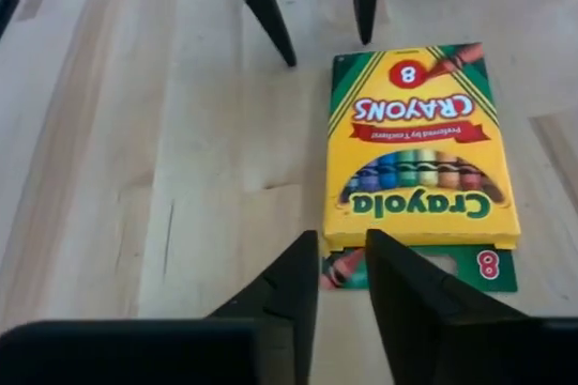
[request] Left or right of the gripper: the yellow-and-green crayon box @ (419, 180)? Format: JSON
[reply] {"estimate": "right"}
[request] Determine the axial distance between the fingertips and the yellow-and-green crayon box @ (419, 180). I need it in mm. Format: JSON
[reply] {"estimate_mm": 31}
